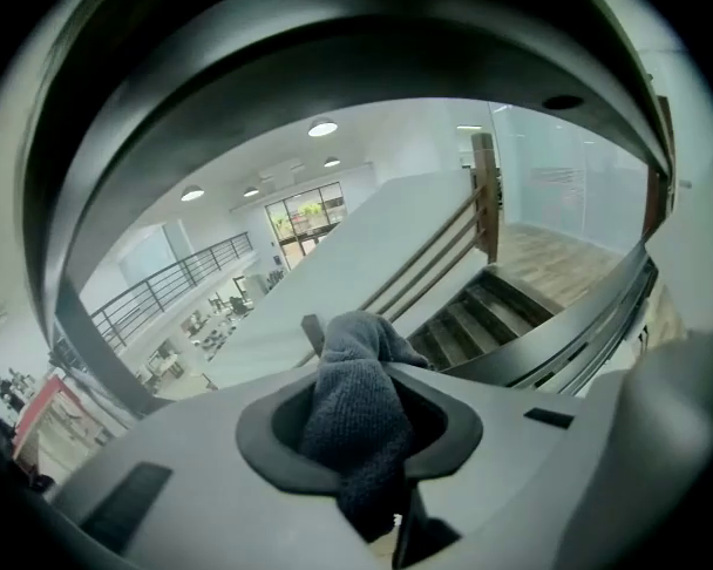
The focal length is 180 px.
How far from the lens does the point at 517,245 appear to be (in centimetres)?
172.3

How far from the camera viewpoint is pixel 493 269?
1455 mm

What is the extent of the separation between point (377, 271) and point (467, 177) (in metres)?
1.170

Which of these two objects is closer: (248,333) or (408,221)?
(408,221)

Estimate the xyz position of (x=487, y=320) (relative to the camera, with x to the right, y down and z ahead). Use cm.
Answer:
(110.1, 31.0, 128.9)

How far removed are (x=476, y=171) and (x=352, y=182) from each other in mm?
5344

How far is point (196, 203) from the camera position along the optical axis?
3.855 meters

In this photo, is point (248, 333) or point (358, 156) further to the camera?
point (358, 156)

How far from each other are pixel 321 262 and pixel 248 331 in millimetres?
1257

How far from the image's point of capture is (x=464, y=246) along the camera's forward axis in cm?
150.4

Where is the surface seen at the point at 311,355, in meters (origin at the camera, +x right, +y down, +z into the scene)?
(-0.518, 0.821, 1.933)

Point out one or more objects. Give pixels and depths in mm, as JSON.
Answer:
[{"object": "cloth", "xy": [355, 414], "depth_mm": 73}]

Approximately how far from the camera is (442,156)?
192.0 cm

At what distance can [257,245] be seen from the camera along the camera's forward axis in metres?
6.324

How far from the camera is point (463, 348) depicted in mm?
1333

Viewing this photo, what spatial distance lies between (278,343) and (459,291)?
6.705 feet

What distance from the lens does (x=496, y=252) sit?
4.858 ft

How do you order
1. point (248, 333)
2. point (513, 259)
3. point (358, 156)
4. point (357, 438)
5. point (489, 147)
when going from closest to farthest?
point (357, 438)
point (489, 147)
point (513, 259)
point (248, 333)
point (358, 156)
